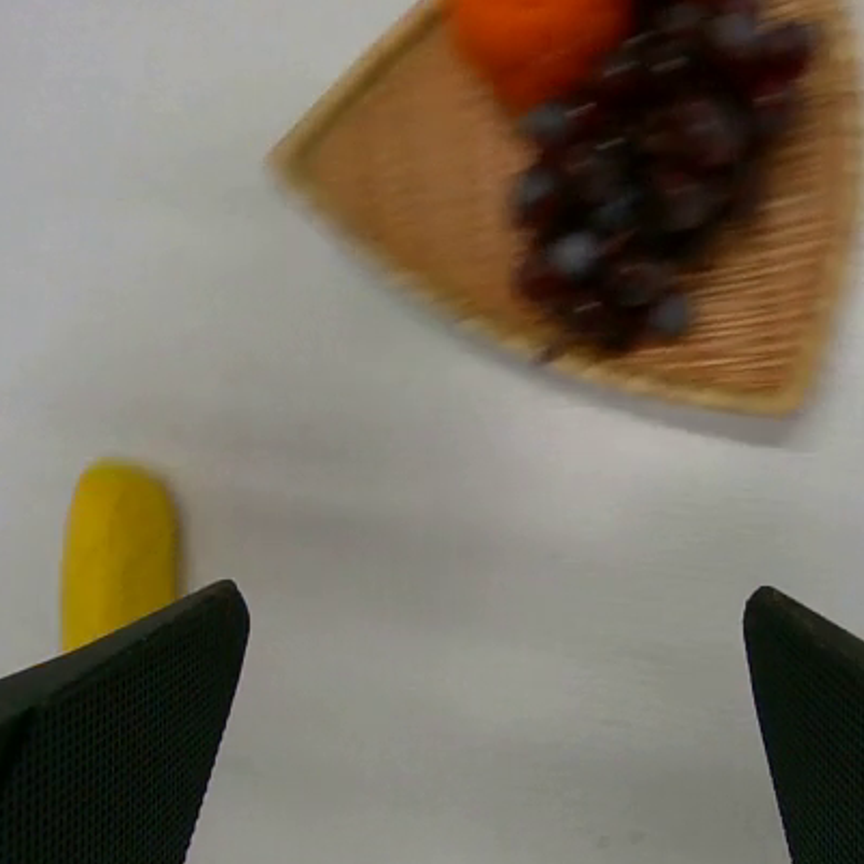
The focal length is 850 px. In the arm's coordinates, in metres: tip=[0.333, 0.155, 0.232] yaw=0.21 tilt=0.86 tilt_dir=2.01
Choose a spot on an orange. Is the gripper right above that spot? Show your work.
Orange: at (535, 33)
Spot straight below the gripper: (648, 512)
Offset right in the picture: about -0.032 m
Offset up in the picture: about 0.170 m
Picture right, in the arm's axes = (cos(yaw), sin(yaw)) = (cos(0.21), sin(0.21)) = (0.978, 0.208)
Picture up, in the arm's axes = (-sin(yaw), cos(yaw)) = (-0.208, 0.978)
Move = offset right * picture right + offset up * picture up = -0.032 * (0.978, 0.208) + 0.170 * (-0.208, 0.978) = (-0.067, 0.160) m
Target = tip + move = (0.333, 0.155) + (-0.067, 0.160) = (0.266, 0.315) m
Distance to move = sqrt((-0.067)^2 + 0.160^2) = 0.173 m
Lined up (within 0.02 m)? 0.173 >= 0.02, so no
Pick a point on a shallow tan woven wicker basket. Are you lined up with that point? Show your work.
Shallow tan woven wicker basket: at (406, 151)
Spot straight below the gripper: (648, 512)
Offset right in the picture: about -0.097 m
Offset up in the picture: about 0.149 m
Picture right, in the arm's axes = (cos(yaw), sin(yaw)) = (cos(0.21), sin(0.21)) = (0.978, 0.208)
Picture up, in the arm's axes = (-sin(yaw), cos(yaw)) = (-0.208, 0.978)
Move = offset right * picture right + offset up * picture up = -0.097 * (0.978, 0.208) + 0.149 * (-0.208, 0.978) = (-0.126, 0.126) m
Target = tip + move = (0.333, 0.155) + (-0.126, 0.126) = (0.207, 0.281) m
Distance to move = sqrt((-0.126)^2 + 0.126^2) = 0.178 m
Lined up (within 0.02 m)? 0.178 >= 0.02, so no
